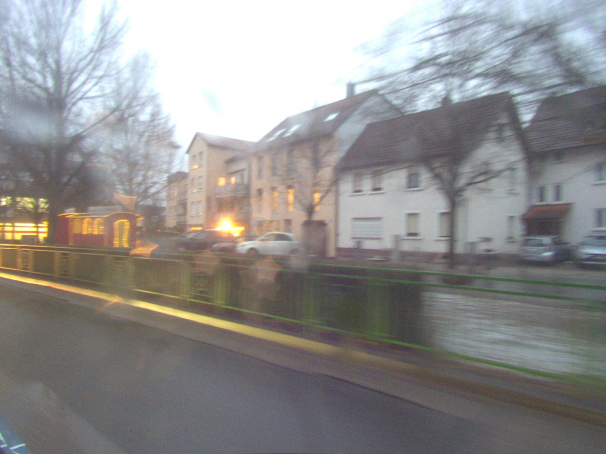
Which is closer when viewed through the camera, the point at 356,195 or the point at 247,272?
the point at 247,272

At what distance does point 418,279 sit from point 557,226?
2362 centimetres

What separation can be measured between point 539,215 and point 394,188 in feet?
29.0

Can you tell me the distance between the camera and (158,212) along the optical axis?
54.8m

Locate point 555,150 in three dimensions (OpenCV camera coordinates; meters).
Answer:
(16.06, -4.76, 24.89)

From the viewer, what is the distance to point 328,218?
2794 centimetres

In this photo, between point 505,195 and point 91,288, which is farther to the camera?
point 505,195

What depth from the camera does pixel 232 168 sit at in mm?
41258

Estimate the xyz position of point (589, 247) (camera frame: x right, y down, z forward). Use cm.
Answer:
(1394, 99, 1908)

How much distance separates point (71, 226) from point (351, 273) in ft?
56.6

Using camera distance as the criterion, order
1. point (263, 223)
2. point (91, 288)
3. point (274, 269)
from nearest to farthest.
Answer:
point (274, 269) → point (91, 288) → point (263, 223)

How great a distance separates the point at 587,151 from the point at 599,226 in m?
4.41

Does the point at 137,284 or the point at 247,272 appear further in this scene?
the point at 137,284

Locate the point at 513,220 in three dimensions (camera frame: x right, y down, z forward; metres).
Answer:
(13.11, -0.41, 24.23)

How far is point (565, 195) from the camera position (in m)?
24.3

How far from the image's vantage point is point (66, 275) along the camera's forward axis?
10262 millimetres

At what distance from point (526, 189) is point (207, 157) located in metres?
29.9

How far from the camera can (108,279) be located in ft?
28.7

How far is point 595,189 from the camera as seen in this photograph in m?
23.1

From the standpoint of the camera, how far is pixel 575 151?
2394 cm

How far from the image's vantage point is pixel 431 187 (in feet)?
74.8

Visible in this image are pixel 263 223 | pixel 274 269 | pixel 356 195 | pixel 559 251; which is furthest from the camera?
pixel 263 223

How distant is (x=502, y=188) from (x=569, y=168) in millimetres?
4833
